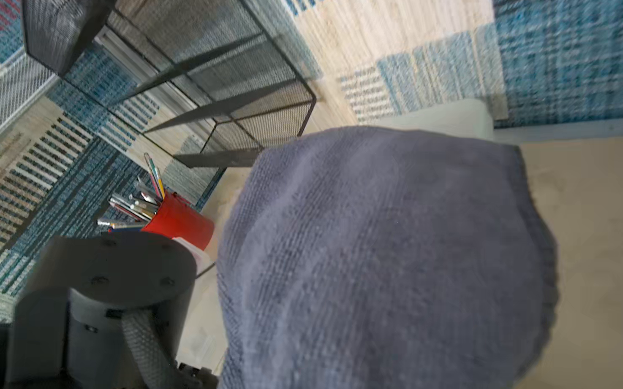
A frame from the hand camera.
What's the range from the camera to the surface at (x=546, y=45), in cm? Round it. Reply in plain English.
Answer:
The distance between the lens and the surface at (x=546, y=45) is 28 centimeters.
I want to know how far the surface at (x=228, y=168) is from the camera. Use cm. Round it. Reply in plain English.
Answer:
Along the camera's viewing axis, the surface at (x=228, y=168) is 72 centimeters out.
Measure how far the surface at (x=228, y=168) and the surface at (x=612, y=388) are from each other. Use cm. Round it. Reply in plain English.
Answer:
In the real scene, the surface at (x=228, y=168) and the surface at (x=612, y=388) are separated by 70 centimeters, point to point.
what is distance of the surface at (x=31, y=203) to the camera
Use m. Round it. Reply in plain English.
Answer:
The surface at (x=31, y=203) is at a depth of 0.53 meters.
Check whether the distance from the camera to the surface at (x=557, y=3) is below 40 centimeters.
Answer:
yes
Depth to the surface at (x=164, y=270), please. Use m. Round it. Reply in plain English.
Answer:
Along the camera's viewing axis, the surface at (x=164, y=270) is 0.14 meters out.
